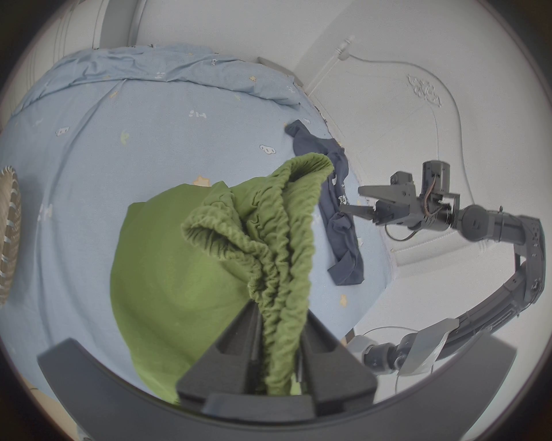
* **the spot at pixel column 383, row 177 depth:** 61.1 centimeters.
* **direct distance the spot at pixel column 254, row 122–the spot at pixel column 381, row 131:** 62.7 centimeters.
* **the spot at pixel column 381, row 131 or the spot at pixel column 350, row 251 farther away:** The spot at pixel column 381, row 131.
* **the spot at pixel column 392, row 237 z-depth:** 59.7 centimeters.
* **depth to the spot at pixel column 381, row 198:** 17.1 centimeters.
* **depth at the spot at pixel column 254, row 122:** 44.7 centimeters.
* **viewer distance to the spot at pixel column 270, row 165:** 40.1 centimeters.
